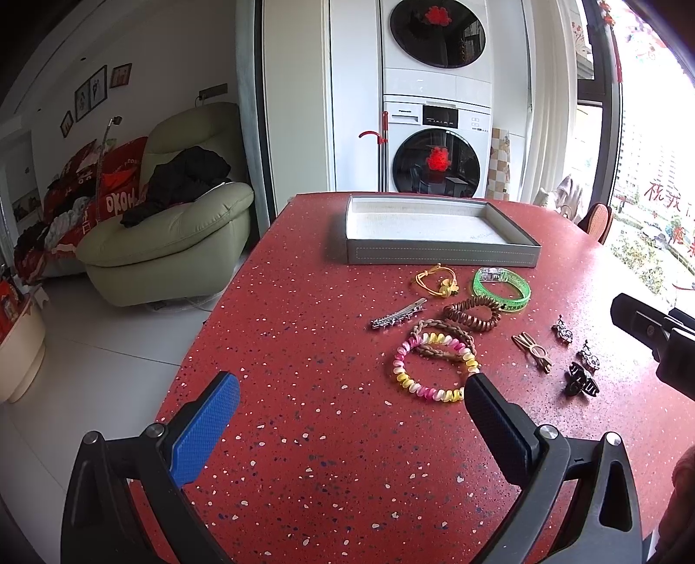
Operator: For this image, determine the depth of the spot at (471, 87). In mm, please. A rough figure will do. Answer in JSON.
Robot: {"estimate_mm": 967}
Operator: At what distance from the camera does the spot at (203, 110) appear? In mm, please. A rough figure will do. Answer in JSON.
Robot: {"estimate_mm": 1165}
Operator: Who is nearer to the camera, the spot at (188, 160) or the spot at (177, 436)? Answer in JSON.
Robot: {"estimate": "spot at (177, 436)"}
Operator: depth of the spot at (335, 447)
In mm, please. A rough figure will do. Answer in JSON.
Robot: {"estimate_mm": 163}
